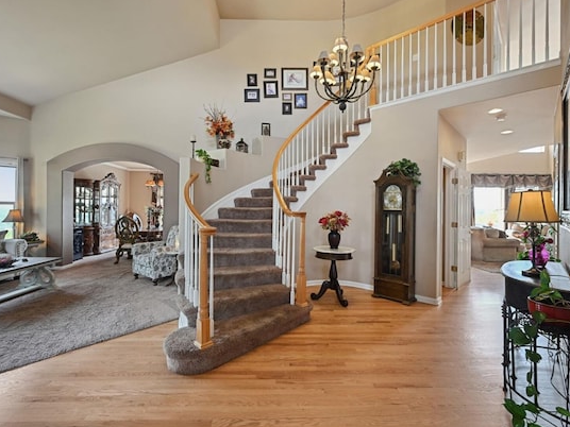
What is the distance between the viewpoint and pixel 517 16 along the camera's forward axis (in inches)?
208

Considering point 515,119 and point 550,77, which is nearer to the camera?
point 550,77

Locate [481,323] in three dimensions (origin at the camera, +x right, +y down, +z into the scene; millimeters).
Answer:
(2207, 1241, 3434)

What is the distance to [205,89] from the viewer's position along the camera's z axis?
20.0 feet

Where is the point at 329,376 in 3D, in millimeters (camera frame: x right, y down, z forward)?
(334, 1244, 2299)

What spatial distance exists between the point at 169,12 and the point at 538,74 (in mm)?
5094

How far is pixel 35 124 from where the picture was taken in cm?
614

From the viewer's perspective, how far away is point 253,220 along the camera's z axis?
450 centimetres

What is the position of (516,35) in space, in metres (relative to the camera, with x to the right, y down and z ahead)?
(4.37, -3.37, 5.79)

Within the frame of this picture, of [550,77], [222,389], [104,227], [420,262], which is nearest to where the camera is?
[222,389]

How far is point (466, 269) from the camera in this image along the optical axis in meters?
5.31

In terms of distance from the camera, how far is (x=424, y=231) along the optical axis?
4189 millimetres

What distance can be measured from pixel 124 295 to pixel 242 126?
3.76m

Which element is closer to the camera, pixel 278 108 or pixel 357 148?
pixel 357 148

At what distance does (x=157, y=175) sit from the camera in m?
10.1

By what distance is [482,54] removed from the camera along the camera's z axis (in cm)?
519

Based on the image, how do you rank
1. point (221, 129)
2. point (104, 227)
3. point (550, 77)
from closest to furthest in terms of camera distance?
1. point (550, 77)
2. point (221, 129)
3. point (104, 227)

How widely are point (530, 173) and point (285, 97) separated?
8592 millimetres

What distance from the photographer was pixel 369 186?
4.68 m

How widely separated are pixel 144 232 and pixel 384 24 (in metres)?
7.34

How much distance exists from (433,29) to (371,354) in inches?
210

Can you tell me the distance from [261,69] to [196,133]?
6.15ft

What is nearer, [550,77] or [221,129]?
[550,77]
